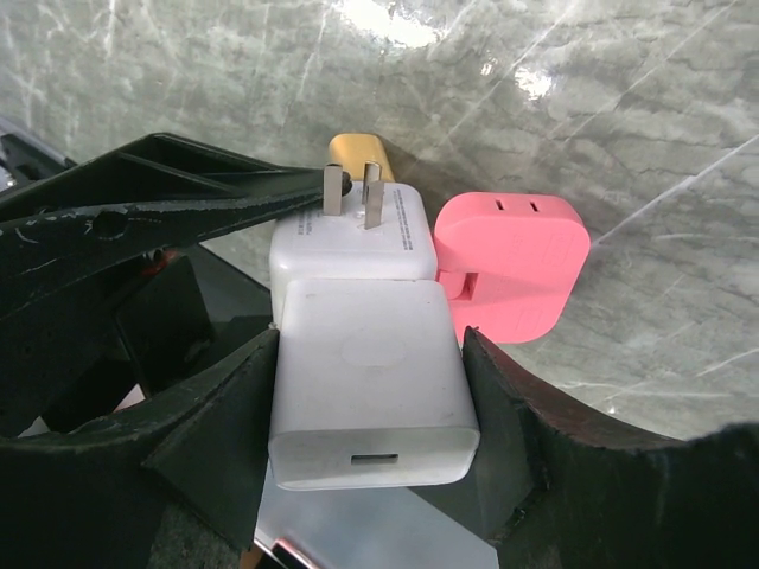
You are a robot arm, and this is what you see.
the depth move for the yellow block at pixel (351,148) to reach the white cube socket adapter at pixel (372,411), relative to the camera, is closer
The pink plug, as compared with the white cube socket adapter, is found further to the right in the image.
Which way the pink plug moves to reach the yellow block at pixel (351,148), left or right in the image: left.
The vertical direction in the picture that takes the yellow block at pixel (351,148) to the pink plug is down.
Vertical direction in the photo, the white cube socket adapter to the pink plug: up.
